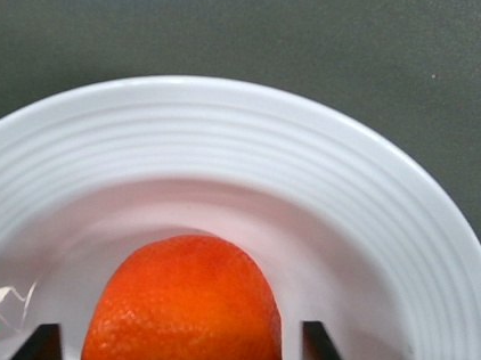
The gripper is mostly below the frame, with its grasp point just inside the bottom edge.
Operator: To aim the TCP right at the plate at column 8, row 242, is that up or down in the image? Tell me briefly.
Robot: Direction: up.
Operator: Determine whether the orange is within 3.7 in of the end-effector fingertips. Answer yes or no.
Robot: yes
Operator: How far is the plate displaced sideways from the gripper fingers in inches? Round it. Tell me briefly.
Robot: 2 in to the left or so.
